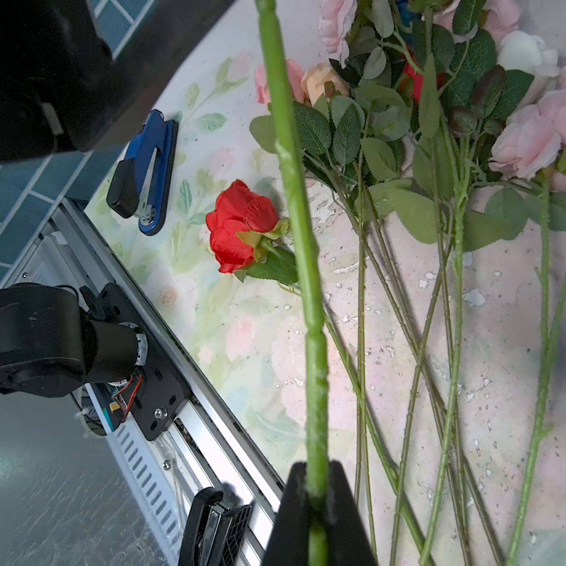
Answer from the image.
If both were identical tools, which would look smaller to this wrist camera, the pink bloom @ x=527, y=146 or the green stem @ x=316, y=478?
the pink bloom
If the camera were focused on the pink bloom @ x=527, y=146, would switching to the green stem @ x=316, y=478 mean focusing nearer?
yes
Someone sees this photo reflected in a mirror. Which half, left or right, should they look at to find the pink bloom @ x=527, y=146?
left
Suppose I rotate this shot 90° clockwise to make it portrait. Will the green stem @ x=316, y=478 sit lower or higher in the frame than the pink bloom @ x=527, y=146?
higher
